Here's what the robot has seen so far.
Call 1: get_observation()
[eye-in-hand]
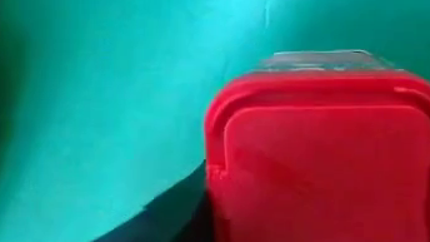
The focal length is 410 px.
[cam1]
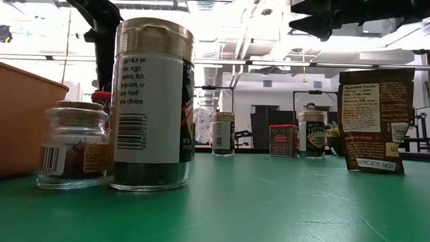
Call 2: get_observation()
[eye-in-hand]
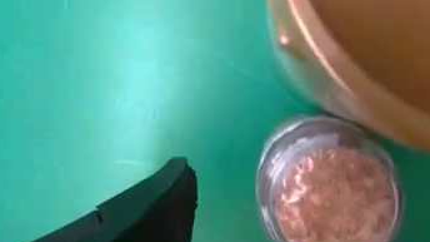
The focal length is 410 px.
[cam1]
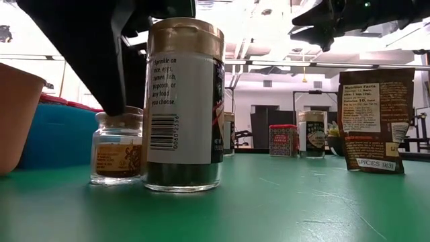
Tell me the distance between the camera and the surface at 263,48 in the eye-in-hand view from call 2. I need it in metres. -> 0.152 meters
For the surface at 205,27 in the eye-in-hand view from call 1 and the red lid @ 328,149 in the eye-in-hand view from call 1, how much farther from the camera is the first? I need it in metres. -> 0.081 meters
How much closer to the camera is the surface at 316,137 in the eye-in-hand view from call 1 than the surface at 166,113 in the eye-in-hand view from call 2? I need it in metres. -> 0.087 meters
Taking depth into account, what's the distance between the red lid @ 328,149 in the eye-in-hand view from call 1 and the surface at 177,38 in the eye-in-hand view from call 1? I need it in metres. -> 0.098 meters
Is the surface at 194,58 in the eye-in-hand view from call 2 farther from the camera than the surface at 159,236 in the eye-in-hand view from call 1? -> Yes
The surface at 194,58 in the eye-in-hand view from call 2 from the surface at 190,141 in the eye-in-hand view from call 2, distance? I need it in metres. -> 0.031 meters
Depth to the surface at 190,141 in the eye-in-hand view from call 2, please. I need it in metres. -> 0.159 meters
